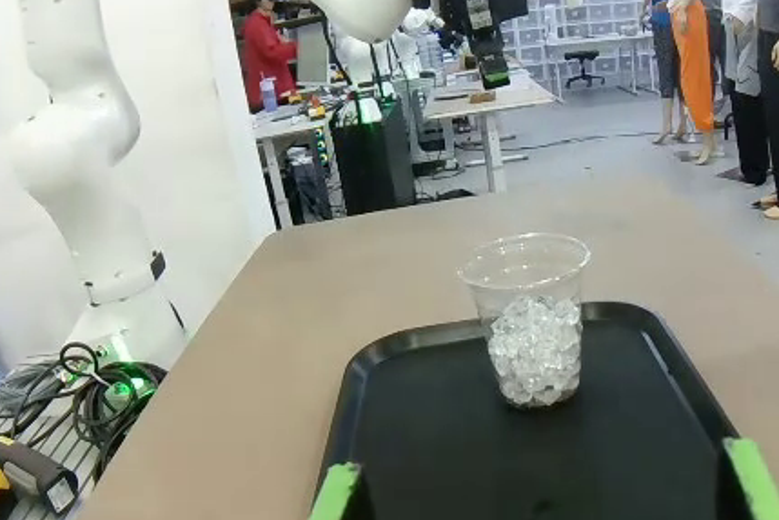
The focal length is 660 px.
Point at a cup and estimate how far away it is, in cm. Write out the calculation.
Location: (529, 320)
Edges: (523, 235), (523, 406)
Span in pixels = 406 - 235 = 171 px
Real span ≈ 11.6 cm
Distance = focal length · real span / span in pixels = 660 · 11.6 / 171 = 44.8 cm
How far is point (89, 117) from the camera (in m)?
0.70
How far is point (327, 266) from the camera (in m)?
0.80
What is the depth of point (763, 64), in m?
2.97
